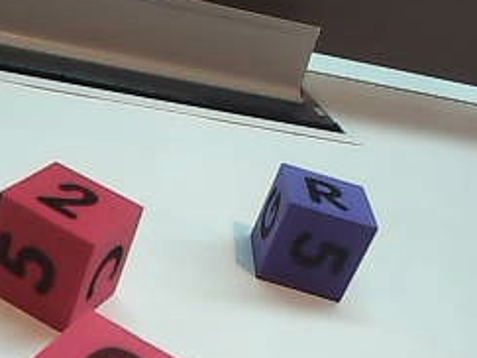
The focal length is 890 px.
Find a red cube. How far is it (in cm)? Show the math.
Location: (63, 231)
Endpoints: (24, 309), (89, 179)
Apparent size = sqrt((89 - 24)^2 + (309 - 179)^2) = 145 px
True size: about 6.8 cm
Depth = focal length * true size / apparent size = 890 * 6.8 / 145 = 41.7 cm
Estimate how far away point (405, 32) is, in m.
0.845
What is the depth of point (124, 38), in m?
0.738
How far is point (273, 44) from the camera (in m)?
0.772
